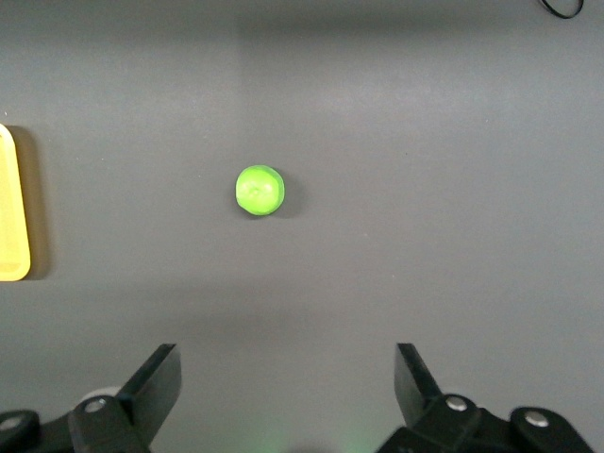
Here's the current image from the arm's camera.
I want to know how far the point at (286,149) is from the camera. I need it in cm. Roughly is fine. 58cm.
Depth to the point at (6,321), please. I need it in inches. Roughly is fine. 26in.
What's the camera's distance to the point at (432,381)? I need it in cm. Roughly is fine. 12cm.
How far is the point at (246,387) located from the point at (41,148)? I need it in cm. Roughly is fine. 54cm.
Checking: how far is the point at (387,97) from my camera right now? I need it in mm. 565mm.
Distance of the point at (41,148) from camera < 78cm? Yes.
